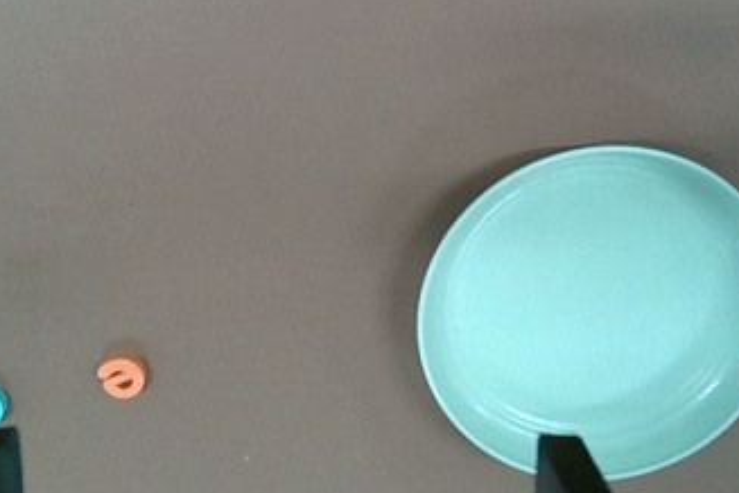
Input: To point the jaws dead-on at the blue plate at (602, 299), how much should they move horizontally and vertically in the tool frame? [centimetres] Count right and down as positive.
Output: (15.8, 7.0)
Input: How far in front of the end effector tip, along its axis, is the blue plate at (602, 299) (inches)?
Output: 12.5
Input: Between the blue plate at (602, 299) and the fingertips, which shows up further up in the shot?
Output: the blue plate at (602, 299)
